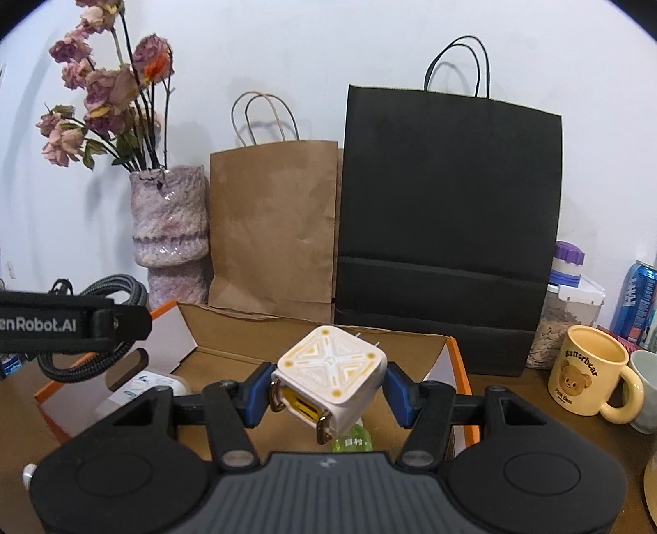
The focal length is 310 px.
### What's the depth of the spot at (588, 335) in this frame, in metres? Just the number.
0.290

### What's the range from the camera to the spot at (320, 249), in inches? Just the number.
15.6

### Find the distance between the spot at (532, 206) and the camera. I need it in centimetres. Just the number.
27.0

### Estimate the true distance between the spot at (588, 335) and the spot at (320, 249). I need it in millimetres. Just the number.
384

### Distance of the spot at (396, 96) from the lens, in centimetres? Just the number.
27.6

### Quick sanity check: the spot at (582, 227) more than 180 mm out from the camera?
yep

